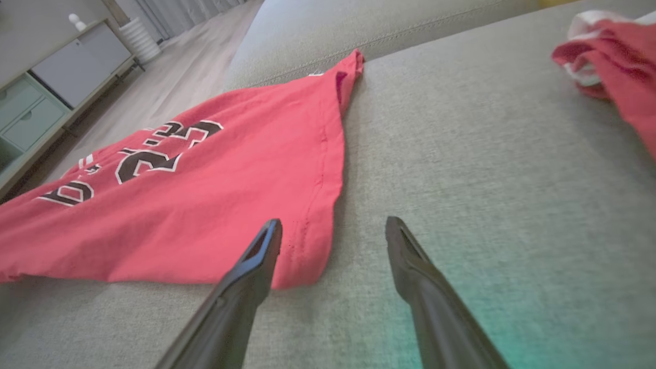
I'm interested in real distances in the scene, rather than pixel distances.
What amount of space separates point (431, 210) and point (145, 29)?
3.545 metres

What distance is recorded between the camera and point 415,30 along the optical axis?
1.280 feet

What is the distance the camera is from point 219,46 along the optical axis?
83.25 inches

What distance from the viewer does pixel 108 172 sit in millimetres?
247

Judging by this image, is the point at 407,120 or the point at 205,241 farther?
the point at 407,120

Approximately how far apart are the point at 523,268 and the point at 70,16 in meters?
3.391

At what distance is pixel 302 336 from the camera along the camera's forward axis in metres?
0.107

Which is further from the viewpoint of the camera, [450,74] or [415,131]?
[450,74]

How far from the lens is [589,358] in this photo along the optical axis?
0.238 feet

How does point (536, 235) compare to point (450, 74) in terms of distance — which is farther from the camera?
point (450, 74)

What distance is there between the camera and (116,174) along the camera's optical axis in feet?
0.795

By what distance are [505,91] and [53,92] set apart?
8.460 feet

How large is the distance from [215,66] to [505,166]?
204.7 cm

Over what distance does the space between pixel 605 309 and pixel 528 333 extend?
2.8cm

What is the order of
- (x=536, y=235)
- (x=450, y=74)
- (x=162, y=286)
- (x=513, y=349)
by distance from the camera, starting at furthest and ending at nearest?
(x=450, y=74) → (x=162, y=286) → (x=536, y=235) → (x=513, y=349)

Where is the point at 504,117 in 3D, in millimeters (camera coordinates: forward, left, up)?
(155, -106, 40)

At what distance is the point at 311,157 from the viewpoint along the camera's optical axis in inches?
6.78

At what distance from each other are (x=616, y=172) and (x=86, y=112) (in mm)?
3166

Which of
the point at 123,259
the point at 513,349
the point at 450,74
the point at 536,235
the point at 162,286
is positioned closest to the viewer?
the point at 513,349

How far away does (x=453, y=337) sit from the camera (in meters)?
0.058

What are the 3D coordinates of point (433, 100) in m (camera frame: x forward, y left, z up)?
(0.187, -0.076, 0.059)

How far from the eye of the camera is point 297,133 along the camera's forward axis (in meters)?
0.199

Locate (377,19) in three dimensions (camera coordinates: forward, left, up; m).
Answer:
(0.416, -0.078, 0.257)
